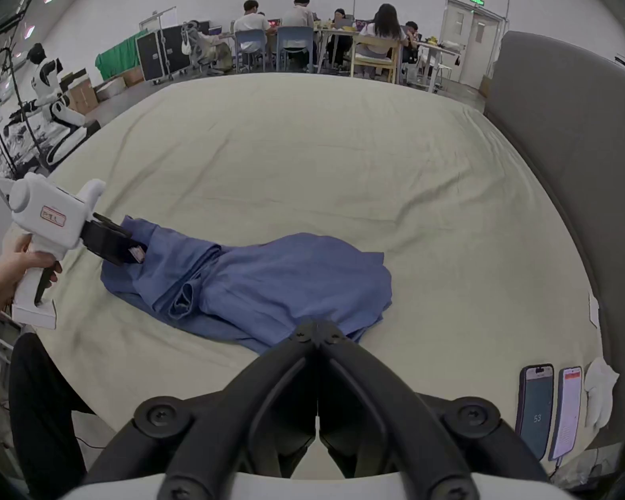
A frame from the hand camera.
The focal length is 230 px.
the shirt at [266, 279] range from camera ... 0.253 m
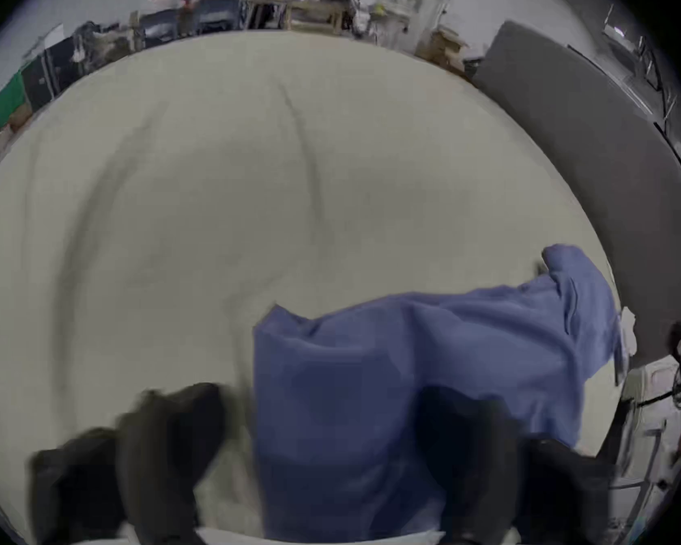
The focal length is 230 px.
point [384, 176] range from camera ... 0.185 m
